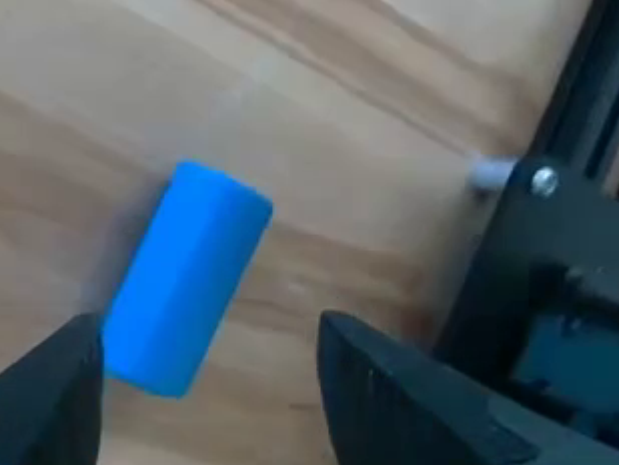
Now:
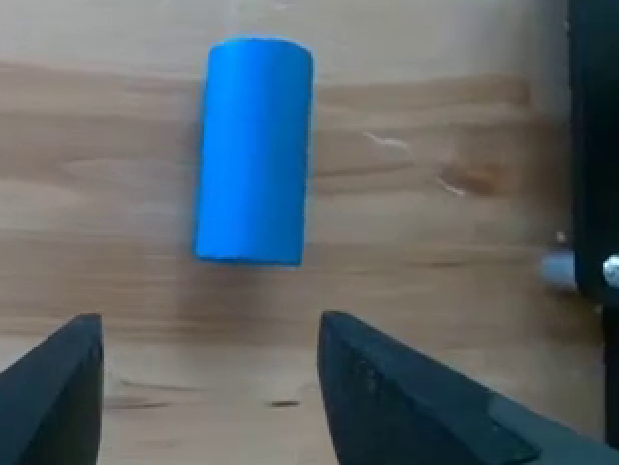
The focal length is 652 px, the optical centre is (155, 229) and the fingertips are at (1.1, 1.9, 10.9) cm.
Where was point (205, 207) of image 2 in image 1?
[116, 309]
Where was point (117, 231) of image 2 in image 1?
[17, 291]
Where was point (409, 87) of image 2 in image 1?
[331, 243]
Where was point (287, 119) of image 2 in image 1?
[229, 267]
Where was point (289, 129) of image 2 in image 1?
[226, 277]
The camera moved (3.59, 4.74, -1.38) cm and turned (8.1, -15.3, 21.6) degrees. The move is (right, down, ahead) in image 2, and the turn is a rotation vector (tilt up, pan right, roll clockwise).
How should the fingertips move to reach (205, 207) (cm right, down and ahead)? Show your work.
Match in image 1: (116, 309)
Lens distortion: small
Without the rotation = (116, 309) rotated by (-8.1, 15.3, -21.6) degrees = (342, 382)
Shift in y = 382 - 207 = 175 px
Pixels from centre = 382 - 229 = 153 px
Depth = (focal length * move down - pixels from centre * move ahead) / shift = (652 * 4.74 - 153 * (-1.38)) / 175 = (3090.48 - (-211.14)) / 175 = 3301.62 / 175 = 18.9 cm
Right of the camera = (x - centre x) * depth / focal length = (205 - 155) * 18.9 / 652 = 1.4 cm
Down from the camera = (y - centre y) * depth / focal length = (207 - 229) * 18.9 / 652 = -0.6 cm
From the fingertips = (right, down, depth) - fingertips = (1.4, -0.6, 18.9) - (1.1, 1.9, 10.9) = (0.3, -2.5, 8.0) cm
Would closing now pinch that exact spot? no
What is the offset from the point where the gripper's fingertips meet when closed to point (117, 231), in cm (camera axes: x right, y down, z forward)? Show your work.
Match in image 1: (17, 291)
Lens distortion: small
Without the rotation = (17, 291) rotated by (-8.1, 15.3, -21.6) degrees = (238, 397)
Shift in y = 397 - 231 = 166 px
Pixels from centre = 397 - 229 = 168 px
Depth = (focal length * move down - pixels from centre * move ahead) / shift = (652 * 4.74 - 168 * (-1.38)) / 166 = (3090.48 - (-231.84)) / 166 = 3322.32 / 166 = 20.0 cm
Right of the camera = (x - centre x) * depth / focal length = (117 - 155) * 20.0 / 652 = -1.2 cm
Down from the camera = (y - centre y) * depth / focal length = (231 - 229) * 20.0 / 652 = 0.1 cm
From the fingertips = (right, down, depth) - fingertips = (-1.2, 0.1, 20.0) - (1.1, 1.9, 10.9) = (-2.3, -1.8, 9.1) cm
Would closing now pinch that exact spot? no
